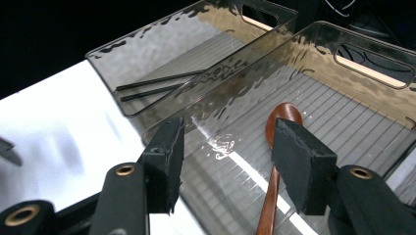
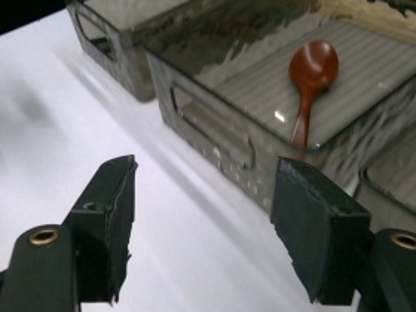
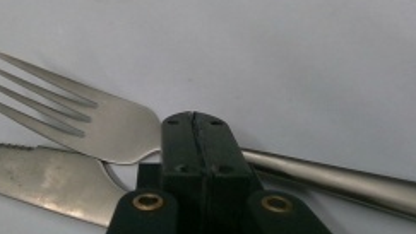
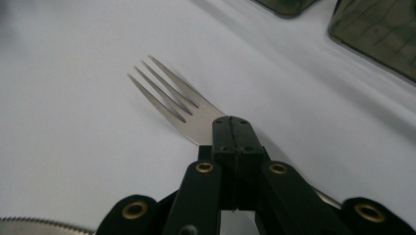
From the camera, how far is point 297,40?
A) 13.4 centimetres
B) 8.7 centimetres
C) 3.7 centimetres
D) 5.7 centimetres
A)
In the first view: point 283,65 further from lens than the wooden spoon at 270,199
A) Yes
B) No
A)
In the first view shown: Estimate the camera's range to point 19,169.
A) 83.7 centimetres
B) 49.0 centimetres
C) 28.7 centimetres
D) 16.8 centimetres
C)
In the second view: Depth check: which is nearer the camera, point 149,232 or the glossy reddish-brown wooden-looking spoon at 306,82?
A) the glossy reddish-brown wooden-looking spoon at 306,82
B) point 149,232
B)
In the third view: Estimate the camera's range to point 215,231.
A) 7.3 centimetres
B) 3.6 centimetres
A)
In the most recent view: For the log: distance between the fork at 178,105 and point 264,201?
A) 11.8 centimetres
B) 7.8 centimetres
B)
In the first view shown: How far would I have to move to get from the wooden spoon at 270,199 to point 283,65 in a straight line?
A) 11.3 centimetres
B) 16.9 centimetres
B)
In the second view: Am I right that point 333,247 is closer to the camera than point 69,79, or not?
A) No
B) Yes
B)
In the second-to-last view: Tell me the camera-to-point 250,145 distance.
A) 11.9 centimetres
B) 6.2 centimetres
A)
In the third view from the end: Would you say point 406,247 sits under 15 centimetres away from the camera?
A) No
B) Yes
B)
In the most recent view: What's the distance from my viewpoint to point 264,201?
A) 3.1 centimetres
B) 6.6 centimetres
B)
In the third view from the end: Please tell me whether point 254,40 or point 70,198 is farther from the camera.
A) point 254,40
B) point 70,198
A)
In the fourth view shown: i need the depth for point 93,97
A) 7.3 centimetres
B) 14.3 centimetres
B)
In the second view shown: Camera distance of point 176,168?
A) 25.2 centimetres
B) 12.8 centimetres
A)
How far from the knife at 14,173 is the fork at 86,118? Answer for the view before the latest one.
3.1 centimetres
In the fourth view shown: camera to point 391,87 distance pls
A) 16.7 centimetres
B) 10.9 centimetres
B)
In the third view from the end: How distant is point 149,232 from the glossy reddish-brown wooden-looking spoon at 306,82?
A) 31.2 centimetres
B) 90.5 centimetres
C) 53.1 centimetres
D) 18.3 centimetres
D)
